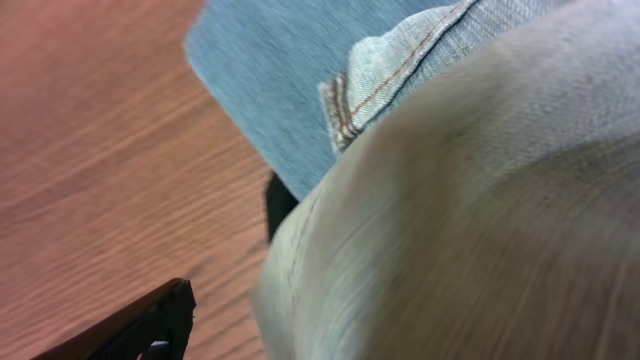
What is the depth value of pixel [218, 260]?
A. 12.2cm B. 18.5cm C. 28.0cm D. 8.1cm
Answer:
B. 18.5cm
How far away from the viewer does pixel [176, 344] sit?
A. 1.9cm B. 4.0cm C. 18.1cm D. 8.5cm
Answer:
D. 8.5cm
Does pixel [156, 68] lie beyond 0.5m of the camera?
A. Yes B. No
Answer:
B. No
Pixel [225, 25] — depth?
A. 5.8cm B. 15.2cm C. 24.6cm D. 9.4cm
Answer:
B. 15.2cm
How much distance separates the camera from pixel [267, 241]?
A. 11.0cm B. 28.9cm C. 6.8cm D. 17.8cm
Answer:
D. 17.8cm
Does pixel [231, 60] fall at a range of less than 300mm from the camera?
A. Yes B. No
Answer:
A. Yes
